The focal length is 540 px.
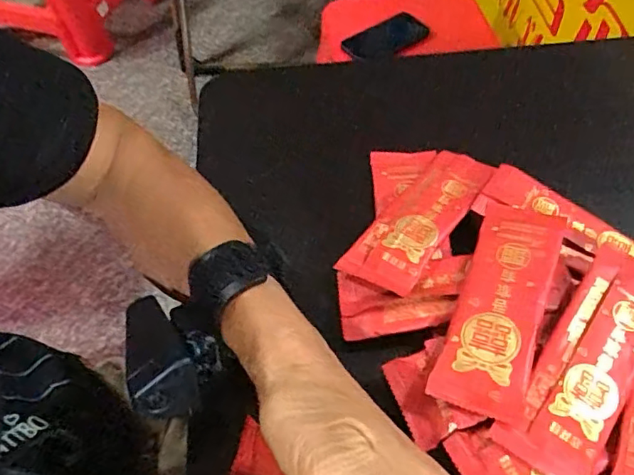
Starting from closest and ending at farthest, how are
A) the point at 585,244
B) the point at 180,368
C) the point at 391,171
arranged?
the point at 180,368 < the point at 585,244 < the point at 391,171

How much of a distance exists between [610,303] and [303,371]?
18.0 centimetres

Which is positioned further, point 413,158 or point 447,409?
point 413,158

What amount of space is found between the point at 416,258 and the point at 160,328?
15.1cm

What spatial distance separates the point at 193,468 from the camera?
0.291 m

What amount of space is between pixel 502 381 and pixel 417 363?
46 millimetres

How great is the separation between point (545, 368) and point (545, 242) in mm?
81

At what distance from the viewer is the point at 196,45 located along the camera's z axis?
1583 millimetres

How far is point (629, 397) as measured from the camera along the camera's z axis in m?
0.264

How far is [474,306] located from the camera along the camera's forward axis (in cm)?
29.7

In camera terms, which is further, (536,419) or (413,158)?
(413,158)

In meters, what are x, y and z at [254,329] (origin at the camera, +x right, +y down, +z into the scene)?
(-0.028, 0.042, 0.248)

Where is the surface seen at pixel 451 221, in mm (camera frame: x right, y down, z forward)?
(88, -10, 349)

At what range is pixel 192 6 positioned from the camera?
1567 mm

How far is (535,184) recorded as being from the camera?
0.353 m

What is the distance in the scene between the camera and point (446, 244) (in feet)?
1.128

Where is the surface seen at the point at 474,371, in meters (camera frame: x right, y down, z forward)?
(0.081, 0.069, 0.274)

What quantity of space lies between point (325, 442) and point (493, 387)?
115mm

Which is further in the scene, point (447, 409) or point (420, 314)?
point (420, 314)

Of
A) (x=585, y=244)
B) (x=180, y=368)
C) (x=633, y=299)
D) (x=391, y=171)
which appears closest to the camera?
(x=180, y=368)

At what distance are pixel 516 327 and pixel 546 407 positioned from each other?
43 mm

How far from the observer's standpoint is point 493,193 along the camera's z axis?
352 mm

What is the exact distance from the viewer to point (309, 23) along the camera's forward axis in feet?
5.076
